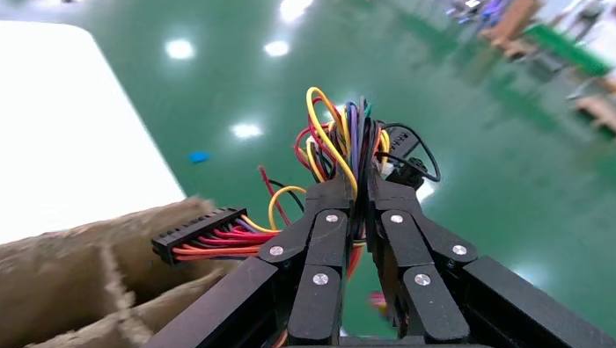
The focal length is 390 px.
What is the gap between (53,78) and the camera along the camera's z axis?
0.823 metres

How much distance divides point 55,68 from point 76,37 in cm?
14.3

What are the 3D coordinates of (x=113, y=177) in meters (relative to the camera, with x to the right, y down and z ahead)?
(-0.348, 0.007, 0.708)

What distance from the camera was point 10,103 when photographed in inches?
29.00

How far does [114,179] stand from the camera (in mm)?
707

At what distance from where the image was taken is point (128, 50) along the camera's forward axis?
2102 millimetres

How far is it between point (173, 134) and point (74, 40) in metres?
0.896

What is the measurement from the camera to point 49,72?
0.830 metres

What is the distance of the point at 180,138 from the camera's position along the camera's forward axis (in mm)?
1815

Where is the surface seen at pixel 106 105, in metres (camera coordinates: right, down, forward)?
(-0.425, -0.147, 0.832)

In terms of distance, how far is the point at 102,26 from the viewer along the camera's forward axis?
2.150m

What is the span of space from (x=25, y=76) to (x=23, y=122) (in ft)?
0.466

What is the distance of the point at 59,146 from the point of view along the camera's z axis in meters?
0.710

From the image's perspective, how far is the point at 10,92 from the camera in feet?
2.473

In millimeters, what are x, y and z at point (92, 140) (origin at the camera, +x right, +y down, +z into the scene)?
(-408, -65, 751)
